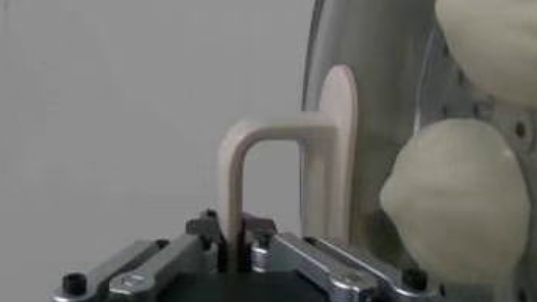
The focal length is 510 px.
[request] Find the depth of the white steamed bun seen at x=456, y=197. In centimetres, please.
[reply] 22.1 cm.
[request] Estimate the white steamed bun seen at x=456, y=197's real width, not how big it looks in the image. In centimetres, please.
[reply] 5.9 cm.
